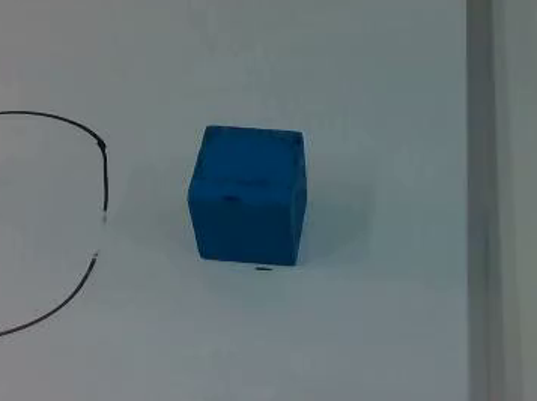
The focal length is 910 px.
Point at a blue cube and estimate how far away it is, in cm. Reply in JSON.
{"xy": [245, 189], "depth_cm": 42.8}
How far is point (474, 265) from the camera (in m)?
0.461
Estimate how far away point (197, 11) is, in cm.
59.6
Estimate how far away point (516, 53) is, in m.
0.568
